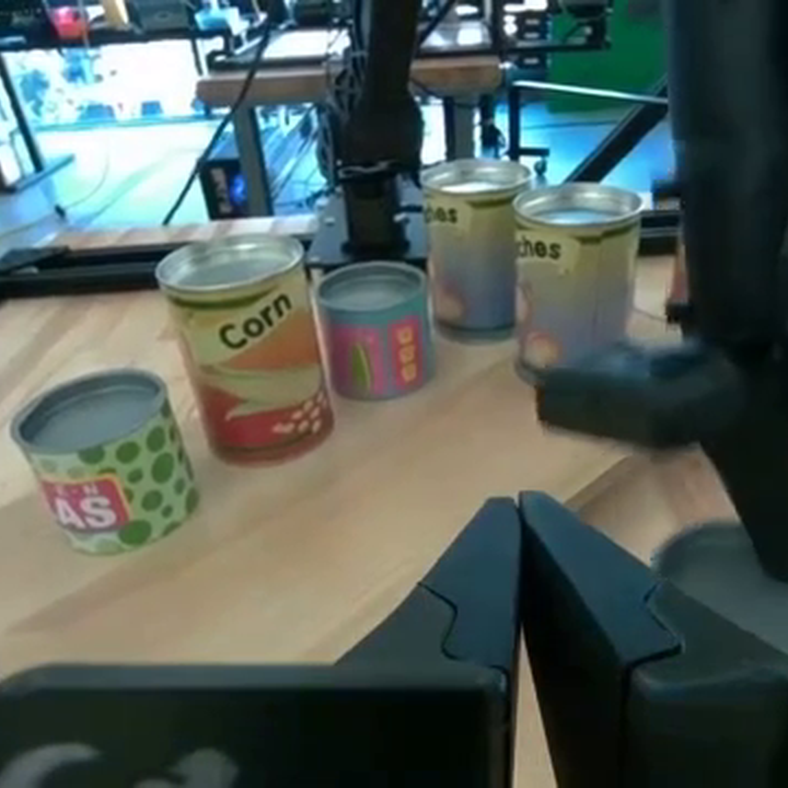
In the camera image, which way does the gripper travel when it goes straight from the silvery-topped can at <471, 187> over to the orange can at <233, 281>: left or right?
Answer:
left
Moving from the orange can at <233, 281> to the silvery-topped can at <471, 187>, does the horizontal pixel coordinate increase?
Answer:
yes
